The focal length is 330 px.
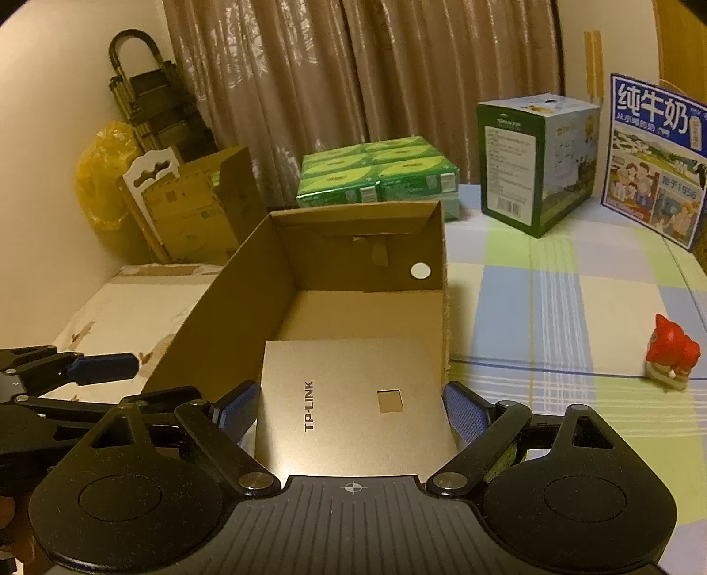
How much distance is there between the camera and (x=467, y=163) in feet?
4.418

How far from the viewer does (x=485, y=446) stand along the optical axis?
69 mm

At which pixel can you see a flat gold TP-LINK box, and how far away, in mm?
(354,398), 134 mm

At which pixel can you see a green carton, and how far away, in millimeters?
[530, 159], 400 millimeters

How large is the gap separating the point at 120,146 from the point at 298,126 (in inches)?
34.72

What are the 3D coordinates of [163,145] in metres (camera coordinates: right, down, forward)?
(-0.989, -0.835, 1.361)

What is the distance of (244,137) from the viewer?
1559 millimetres

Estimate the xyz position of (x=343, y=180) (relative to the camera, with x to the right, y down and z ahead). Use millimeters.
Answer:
(-16, -203, 510)

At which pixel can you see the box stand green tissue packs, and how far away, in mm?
(380, 173), 512 mm

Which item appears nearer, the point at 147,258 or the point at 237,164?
the point at 237,164

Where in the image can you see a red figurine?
(672, 354)

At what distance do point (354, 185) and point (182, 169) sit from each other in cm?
115.2

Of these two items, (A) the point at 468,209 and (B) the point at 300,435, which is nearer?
(B) the point at 300,435

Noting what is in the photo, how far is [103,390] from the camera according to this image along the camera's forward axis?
2.498ft

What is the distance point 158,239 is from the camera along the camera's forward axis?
120.6cm

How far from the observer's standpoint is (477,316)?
380 millimetres

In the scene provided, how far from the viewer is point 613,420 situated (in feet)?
0.783

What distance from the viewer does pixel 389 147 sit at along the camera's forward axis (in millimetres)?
618

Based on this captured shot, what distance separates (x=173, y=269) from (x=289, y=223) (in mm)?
1048

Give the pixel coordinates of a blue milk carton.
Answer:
(659, 159)

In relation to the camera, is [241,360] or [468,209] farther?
[468,209]

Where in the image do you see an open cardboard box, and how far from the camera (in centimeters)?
(230, 319), 32.2 centimeters

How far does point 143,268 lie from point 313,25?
1349mm
